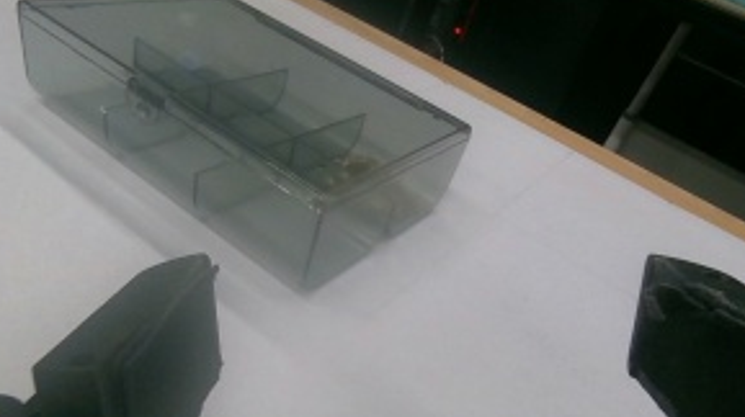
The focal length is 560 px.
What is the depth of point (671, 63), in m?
1.46
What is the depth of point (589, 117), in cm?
162.4
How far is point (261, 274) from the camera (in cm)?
22.9
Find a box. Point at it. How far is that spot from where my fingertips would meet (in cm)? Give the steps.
Where the fingertips would meet: at (424, 303), depth ≈ 11.2 cm
Box: at (300, 153), depth ≈ 27.9 cm
Ahead = object depth - fingertip depth = 27.9 - 11.2 = 16.7 cm
Right of the fingertips ≈ -4.9 cm
Down from the fingertips ≈ -6.5 cm
Distance = sqrt(ahead^2 + right^2 + down^2) = sqrt(16.7^2 + (-4.9)^2 + (-6.5)^2) = 18.6 cm
